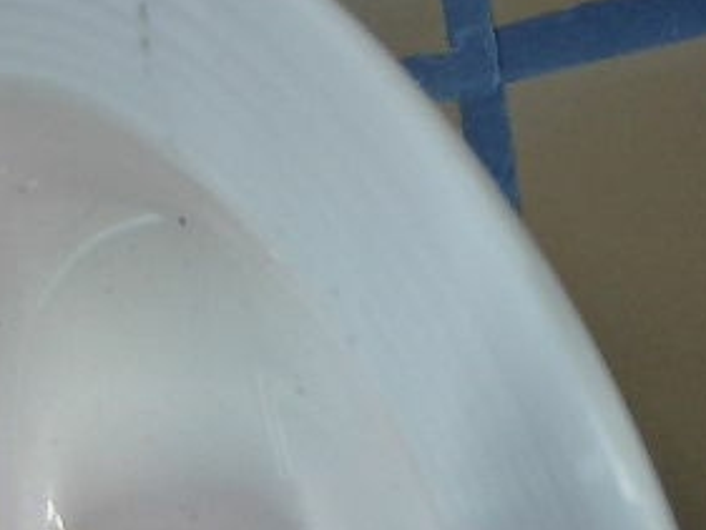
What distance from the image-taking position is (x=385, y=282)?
122 mm

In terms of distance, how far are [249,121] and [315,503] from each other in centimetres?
6.5

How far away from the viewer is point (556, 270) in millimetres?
199

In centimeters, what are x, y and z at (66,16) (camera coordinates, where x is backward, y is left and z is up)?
(-14.8, 3.5, 3.1)

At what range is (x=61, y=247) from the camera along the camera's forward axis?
7.58 inches

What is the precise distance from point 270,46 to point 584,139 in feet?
0.267

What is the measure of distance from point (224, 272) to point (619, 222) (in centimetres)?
6.6

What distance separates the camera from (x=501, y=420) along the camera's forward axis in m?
0.115

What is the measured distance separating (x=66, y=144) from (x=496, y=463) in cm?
8.4

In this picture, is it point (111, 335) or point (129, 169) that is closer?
point (129, 169)

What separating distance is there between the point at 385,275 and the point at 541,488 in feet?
0.090

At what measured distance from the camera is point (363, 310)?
0.411 feet

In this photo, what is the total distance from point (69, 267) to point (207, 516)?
0.047 meters

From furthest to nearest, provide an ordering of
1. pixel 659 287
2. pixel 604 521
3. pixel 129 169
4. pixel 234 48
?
1. pixel 659 287
2. pixel 129 169
3. pixel 234 48
4. pixel 604 521

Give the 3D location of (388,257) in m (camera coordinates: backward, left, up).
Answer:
(-0.122, -0.004, 0.001)

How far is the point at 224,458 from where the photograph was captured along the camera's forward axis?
184mm

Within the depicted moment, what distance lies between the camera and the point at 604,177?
19.2 cm

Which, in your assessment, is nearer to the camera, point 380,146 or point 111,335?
point 380,146

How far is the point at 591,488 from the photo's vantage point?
109 mm

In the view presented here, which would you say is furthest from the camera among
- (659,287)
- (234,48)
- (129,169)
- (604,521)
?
(659,287)

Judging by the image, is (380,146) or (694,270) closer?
(380,146)

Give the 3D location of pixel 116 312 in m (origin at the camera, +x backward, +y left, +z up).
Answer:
(-0.192, 0.038, -0.008)

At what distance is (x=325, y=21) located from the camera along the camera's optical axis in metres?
0.122
